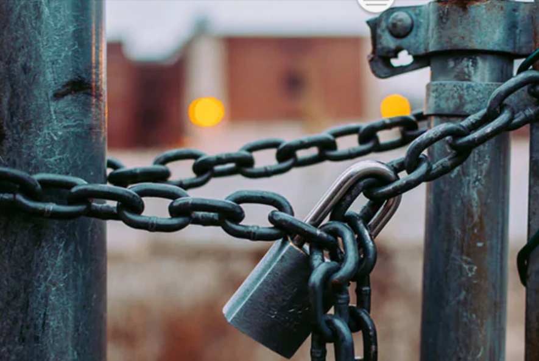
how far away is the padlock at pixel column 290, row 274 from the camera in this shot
approximately 17.2 inches
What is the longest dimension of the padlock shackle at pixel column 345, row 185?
approximately 2.0 inches
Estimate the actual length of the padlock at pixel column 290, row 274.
approximately 3.5 inches
